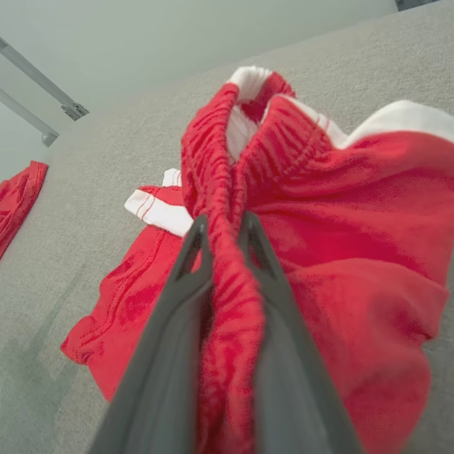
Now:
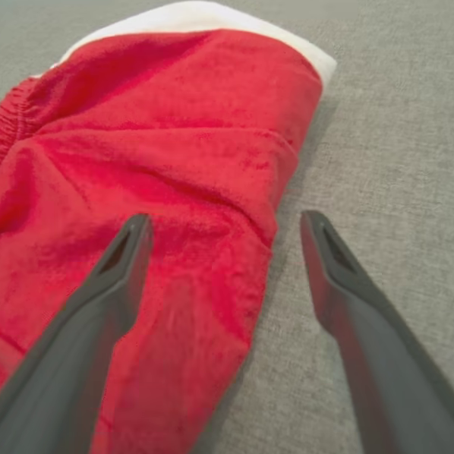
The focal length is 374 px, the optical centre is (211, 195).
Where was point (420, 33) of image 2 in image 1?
[427, 79]
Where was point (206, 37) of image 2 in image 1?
moved
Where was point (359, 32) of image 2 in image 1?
[372, 90]
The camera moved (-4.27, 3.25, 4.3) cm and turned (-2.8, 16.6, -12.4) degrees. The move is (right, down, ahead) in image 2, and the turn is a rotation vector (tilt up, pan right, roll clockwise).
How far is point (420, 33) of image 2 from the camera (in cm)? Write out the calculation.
Match in image 1: (427, 79)
Lens distortion: small
With the camera's turn undone = (427, 79) rotated by (2.8, -16.6, 12.4) degrees = (321, 107)
Parallax in x = 321 - 420 = -99 px
Pixels from centre = 321 - 211 = 110 px
Depth = (focal length * move right - pixels from centre * move ahead) / parallax = (374 * (-4.27) - 110 * 4.3) / (-99) = (-1596.98 - 473) / (-99) = -2069.98 / (-99) = 20.9 cm
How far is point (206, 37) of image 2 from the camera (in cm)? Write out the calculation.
Match in image 1: it moved, so can't triangulate
Depth ~ 14.7 cm
